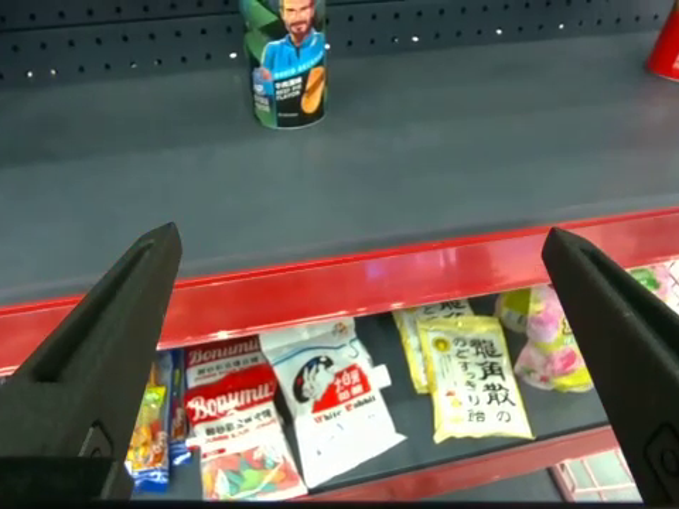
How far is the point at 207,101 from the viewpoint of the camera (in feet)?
1.423

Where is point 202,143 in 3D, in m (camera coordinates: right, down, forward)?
(-0.110, -0.090, 0.377)

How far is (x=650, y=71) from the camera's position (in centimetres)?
48.0

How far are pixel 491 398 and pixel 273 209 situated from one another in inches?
18.98

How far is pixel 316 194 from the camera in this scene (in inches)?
12.75

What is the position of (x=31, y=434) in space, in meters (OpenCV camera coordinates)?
(-0.046, 0.027, 0.068)

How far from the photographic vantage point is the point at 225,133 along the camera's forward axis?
0.389m

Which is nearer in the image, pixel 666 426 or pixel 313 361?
pixel 666 426

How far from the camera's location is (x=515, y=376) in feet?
2.294

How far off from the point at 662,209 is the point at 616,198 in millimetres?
29

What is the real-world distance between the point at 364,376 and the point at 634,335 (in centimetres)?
57.1

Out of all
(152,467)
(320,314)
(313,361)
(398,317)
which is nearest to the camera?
(320,314)

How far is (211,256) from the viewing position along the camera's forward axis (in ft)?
0.906

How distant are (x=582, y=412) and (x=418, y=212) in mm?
528

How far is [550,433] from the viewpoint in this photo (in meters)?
0.641

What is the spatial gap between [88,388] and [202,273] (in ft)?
0.643

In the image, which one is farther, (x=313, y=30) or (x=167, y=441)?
(x=167, y=441)

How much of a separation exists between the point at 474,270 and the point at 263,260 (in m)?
0.134

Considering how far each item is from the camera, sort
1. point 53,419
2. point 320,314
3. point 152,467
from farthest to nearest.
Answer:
1. point 152,467
2. point 320,314
3. point 53,419

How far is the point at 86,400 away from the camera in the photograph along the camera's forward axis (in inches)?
3.01

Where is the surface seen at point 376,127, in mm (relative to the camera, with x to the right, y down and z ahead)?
(33, -108, 397)

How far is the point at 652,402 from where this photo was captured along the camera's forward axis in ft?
0.285
